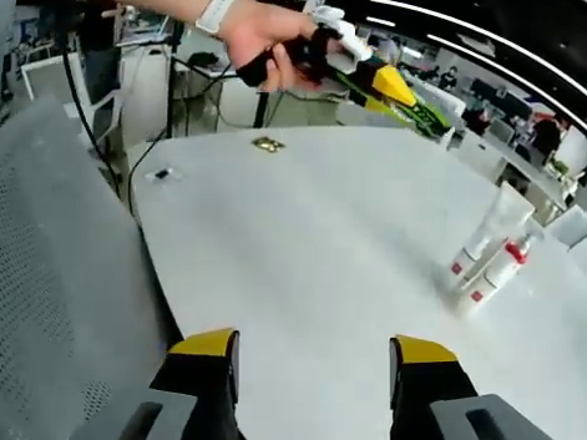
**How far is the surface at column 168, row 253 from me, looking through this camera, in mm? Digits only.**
295

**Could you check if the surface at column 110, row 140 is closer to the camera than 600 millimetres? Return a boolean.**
False

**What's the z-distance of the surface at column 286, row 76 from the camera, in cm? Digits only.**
24.8

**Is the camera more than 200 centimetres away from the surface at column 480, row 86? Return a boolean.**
True

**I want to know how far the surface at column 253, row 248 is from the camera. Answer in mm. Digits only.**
335

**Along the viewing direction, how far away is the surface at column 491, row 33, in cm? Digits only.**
273.1

